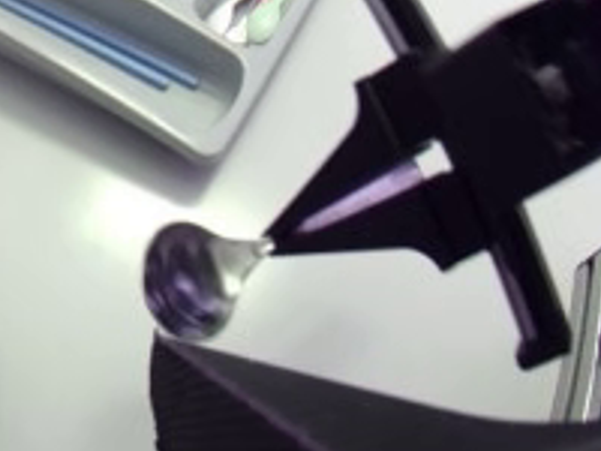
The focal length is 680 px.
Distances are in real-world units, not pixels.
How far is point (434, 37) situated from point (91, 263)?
240 millimetres

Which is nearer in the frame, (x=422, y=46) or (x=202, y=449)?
(x=202, y=449)

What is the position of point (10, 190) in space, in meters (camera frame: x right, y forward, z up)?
(-0.172, 0.380, 0.020)

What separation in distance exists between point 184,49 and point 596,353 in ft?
1.14

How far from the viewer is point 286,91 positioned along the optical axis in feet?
1.59

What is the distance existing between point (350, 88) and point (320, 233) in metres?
0.27

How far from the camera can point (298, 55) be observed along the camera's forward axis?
505mm

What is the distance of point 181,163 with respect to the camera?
1.402 feet

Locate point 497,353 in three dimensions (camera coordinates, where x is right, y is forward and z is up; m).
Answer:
(0.137, 0.442, -0.083)

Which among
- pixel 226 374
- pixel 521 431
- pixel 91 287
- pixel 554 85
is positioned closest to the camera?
pixel 521 431

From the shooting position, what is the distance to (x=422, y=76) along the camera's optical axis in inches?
8.58

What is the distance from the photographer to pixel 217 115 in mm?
451

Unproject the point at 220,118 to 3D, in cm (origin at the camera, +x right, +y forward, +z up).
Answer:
(-4.8, 41.2, 6.5)

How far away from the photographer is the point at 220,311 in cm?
23.8

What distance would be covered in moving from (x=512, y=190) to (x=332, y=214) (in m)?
0.08

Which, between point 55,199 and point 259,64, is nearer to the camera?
point 55,199

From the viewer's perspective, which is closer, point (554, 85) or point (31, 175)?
point (554, 85)

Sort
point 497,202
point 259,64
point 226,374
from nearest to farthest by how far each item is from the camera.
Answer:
point 226,374 < point 497,202 < point 259,64

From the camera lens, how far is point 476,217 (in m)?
0.23

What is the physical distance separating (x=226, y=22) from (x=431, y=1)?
0.712 feet

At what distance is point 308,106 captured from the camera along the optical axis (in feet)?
1.59

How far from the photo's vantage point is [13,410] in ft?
1.07

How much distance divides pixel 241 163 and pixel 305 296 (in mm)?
96
